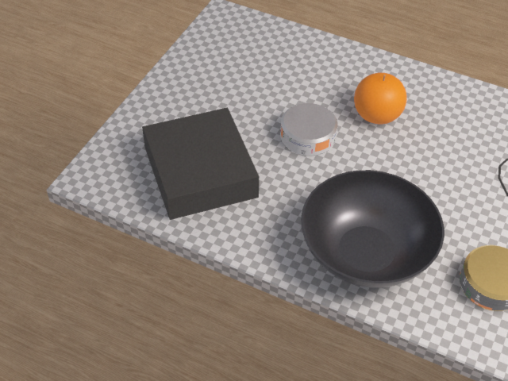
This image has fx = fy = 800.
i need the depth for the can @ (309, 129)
117.7 centimeters or so.

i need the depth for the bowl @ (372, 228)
109.9 centimeters or so.

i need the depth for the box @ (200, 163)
111.5 centimeters or so.

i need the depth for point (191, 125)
116.4 centimeters or so.

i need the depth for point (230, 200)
112.0 centimeters or so.

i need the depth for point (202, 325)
182.4 centimeters or so.

